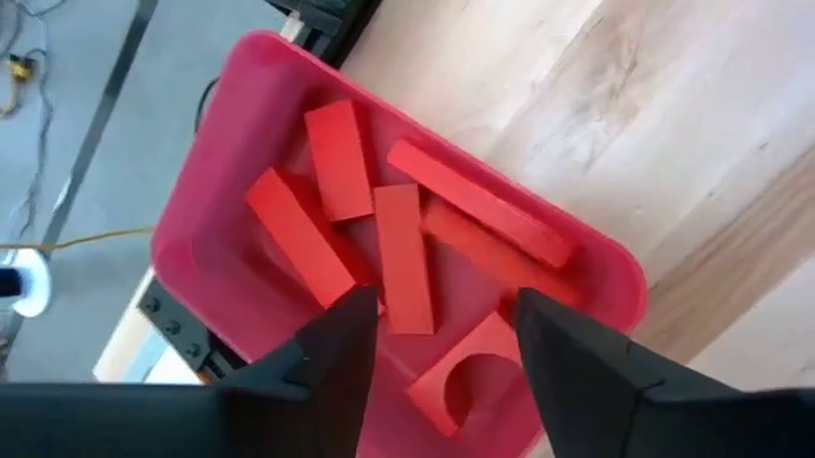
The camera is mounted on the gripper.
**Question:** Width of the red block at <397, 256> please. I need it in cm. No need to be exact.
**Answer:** 2 centimeters.

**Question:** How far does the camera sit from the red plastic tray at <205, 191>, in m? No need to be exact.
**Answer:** 0.20 meters.

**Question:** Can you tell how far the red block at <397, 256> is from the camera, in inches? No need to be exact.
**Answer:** 8 inches.

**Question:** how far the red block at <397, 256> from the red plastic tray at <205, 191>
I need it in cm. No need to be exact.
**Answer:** 10 centimeters.

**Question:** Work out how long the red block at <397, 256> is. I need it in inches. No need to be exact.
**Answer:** 3 inches.

